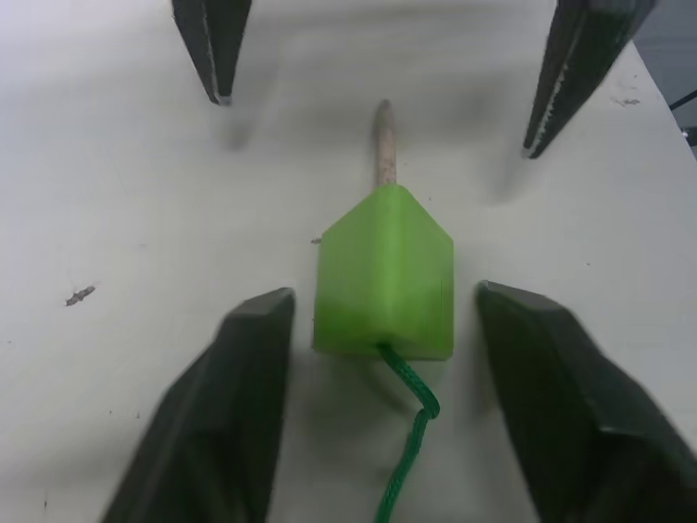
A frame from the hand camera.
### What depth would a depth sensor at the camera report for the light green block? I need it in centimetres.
7.6

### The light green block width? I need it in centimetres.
2.9

